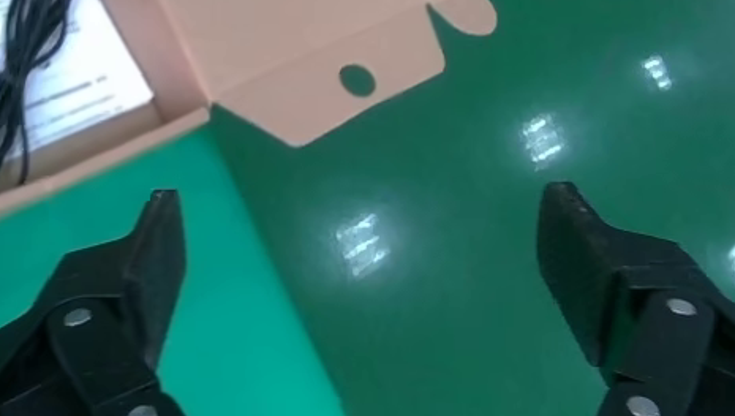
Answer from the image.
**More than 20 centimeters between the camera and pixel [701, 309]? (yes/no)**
No.

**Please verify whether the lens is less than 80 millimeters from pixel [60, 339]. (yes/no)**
No.

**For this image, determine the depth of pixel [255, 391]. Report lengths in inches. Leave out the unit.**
15.7

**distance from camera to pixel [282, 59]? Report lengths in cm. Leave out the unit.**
37.9

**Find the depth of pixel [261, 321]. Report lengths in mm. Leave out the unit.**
411

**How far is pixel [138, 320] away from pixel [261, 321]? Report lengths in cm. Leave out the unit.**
29.8

